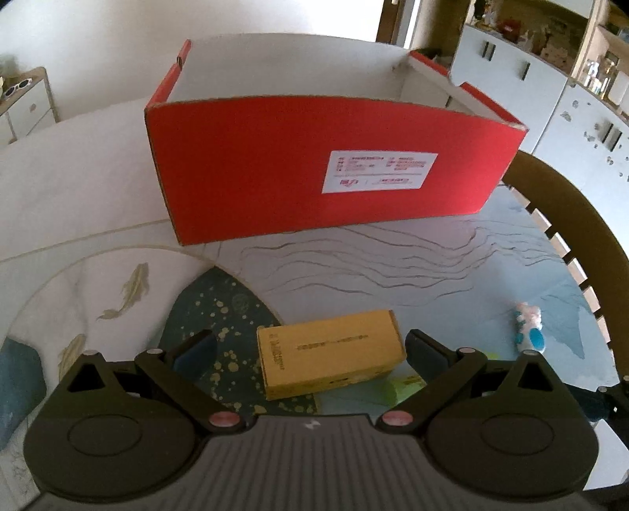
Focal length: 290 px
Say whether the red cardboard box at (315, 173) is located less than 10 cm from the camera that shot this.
no
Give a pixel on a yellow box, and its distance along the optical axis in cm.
(332, 364), 13.1 cm
